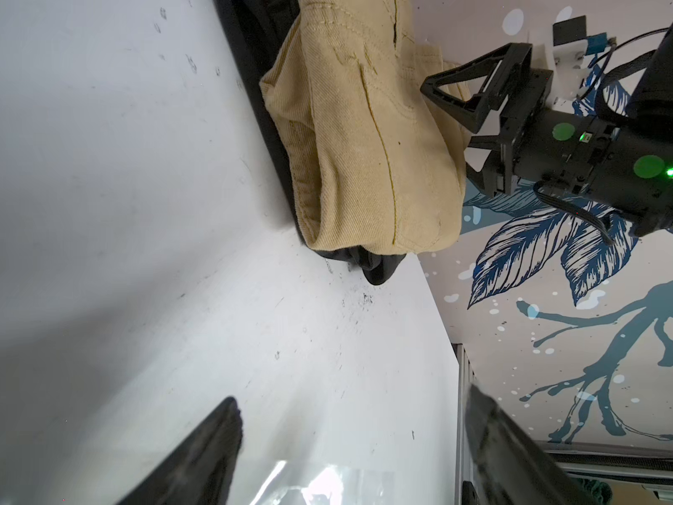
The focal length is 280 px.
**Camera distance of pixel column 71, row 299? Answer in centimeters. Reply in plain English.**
The range from the camera to pixel column 71, row 299 is 10.1cm.

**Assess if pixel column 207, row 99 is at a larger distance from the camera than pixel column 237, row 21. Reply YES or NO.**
NO

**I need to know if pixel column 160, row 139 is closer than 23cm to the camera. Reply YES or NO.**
YES

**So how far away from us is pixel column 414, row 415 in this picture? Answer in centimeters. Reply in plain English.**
The range from the camera to pixel column 414, row 415 is 30.4cm.

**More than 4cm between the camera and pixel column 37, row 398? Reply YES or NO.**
YES

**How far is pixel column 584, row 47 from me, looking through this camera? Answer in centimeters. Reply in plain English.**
The distance between the lens and pixel column 584, row 47 is 23.3cm.

